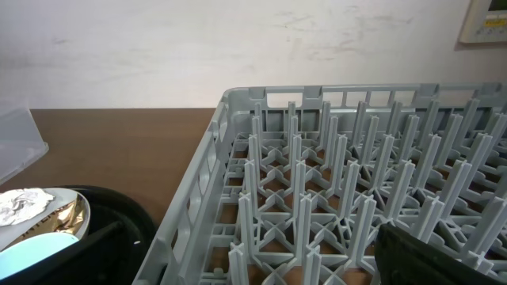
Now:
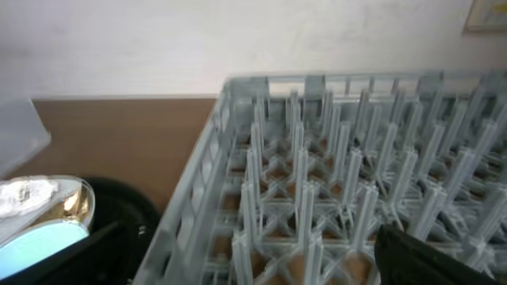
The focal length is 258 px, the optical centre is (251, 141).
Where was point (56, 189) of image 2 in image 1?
[51, 198]
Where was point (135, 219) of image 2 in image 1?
[132, 231]
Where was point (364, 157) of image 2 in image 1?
[362, 167]
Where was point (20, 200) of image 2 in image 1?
[14, 209]
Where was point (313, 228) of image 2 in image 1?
[311, 238]
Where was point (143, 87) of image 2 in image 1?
[142, 97]
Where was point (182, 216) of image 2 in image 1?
[179, 227]
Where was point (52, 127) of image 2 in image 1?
[50, 137]
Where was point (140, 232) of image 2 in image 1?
[136, 242]
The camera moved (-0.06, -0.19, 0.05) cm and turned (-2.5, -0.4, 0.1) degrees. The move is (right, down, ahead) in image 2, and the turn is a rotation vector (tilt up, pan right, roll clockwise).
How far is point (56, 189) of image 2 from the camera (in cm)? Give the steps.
Same point in image 1: (51, 198)
Lens distortion: small
Corrected for the turn = (51, 198) rotated by (2.5, 0.4, -0.1) degrees = (56, 186)
Parallax in y = 186 - 189 = -3 px, too small to triangulate
Depth ≈ 35.2 cm
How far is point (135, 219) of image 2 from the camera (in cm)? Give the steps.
Same point in image 1: (132, 231)
Lens distortion: small
Corrected for the turn = (132, 231) rotated by (2.5, 0.4, -0.1) degrees = (136, 218)
Parallax in x = 136 - 135 = 1 px, too small to triangulate
Depth ≈ 31.9 cm
